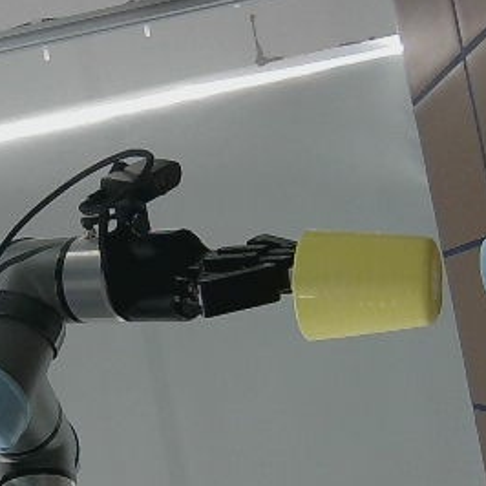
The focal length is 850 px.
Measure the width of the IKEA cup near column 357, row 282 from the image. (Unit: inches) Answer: I'd estimate 4.1 inches.
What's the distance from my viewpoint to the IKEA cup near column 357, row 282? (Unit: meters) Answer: It's roughly 0.615 meters from the lens.
